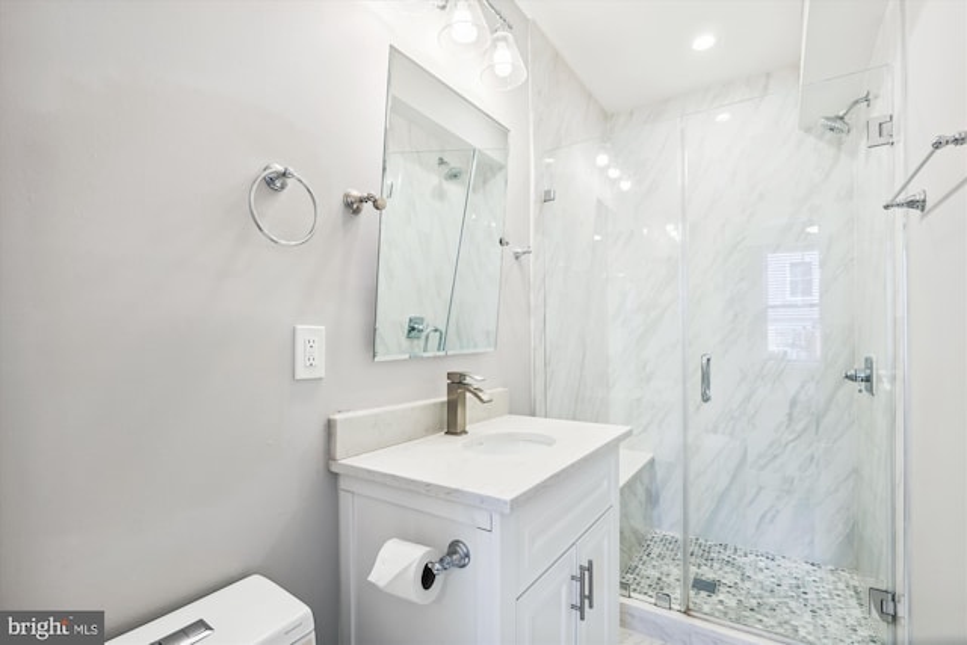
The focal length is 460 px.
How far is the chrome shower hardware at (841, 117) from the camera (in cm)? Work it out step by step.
Edges: (821, 127), (871, 98)
Physical span: about 25.7 cm
Span in the image = sqrt((871 - 821)^2 + (127 - 98)^2) = 58 px
Distance = focal length * physical span / span in the image = 460 * 25.7 / 58 = 203.8 cm
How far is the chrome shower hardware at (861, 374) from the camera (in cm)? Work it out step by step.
Edges: (870, 356), (870, 395)
Physical span: about 16.2 cm
Span in the image = 395 - 356 = 39 px
Distance = focal length * physical span / span in the image = 460 * 16.2 / 39 = 191.1 cm
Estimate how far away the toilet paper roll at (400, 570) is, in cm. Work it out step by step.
Edges: (375, 557), (443, 582)
Physical span: about 14.0 cm
Span in the image = sqrt((443 - 375)^2 + (582 - 557)^2) = 72 px
Distance = focal length * physical span / span in the image = 460 * 14.0 / 72 = 89.4 cm
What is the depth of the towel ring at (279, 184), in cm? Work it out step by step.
Edges: (280, 164), (280, 246)
Physical span: about 17.6 cm
Span in the image = 246 - 164 = 82 px
Distance = focal length * physical span / span in the image = 460 * 17.6 / 82 = 98.7 cm
